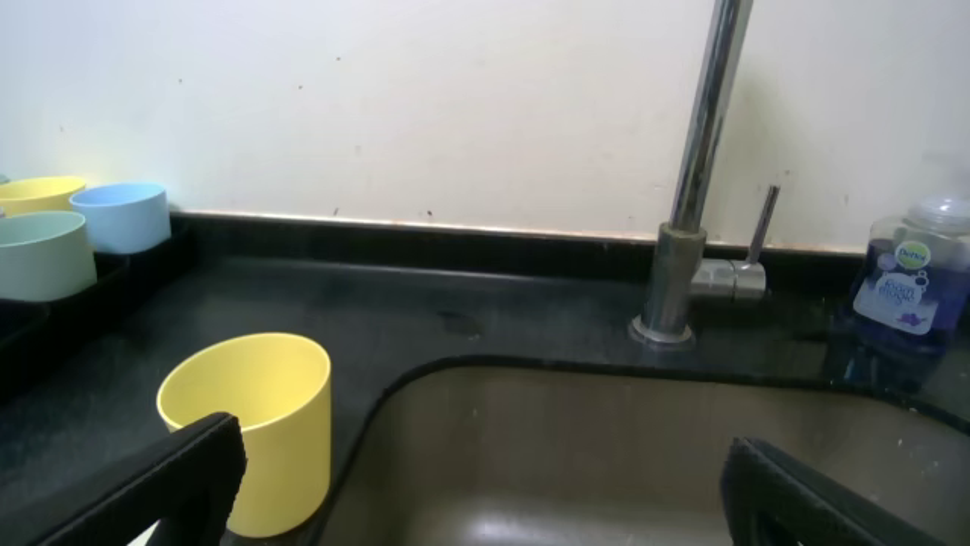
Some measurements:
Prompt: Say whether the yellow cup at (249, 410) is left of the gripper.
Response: yes

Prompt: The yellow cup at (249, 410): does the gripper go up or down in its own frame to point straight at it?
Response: down

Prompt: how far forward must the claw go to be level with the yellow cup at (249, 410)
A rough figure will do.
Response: about 13 centimeters

